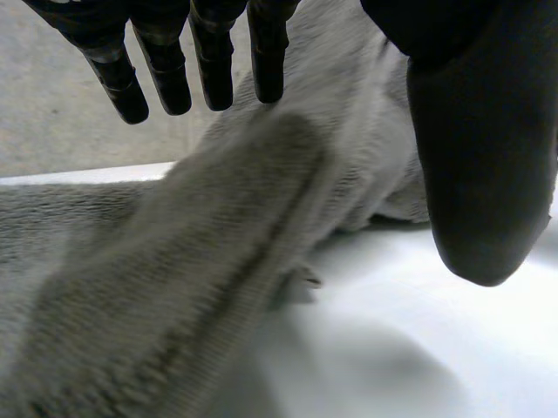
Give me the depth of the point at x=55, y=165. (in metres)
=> ~0.573 metres
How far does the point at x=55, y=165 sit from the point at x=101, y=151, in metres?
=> ~0.076 metres
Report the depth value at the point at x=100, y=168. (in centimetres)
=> ~59.8 centimetres
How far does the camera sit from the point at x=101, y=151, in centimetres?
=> ~59.3 centimetres
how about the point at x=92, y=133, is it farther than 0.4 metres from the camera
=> yes
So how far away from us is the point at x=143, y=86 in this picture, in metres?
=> ~0.587 metres
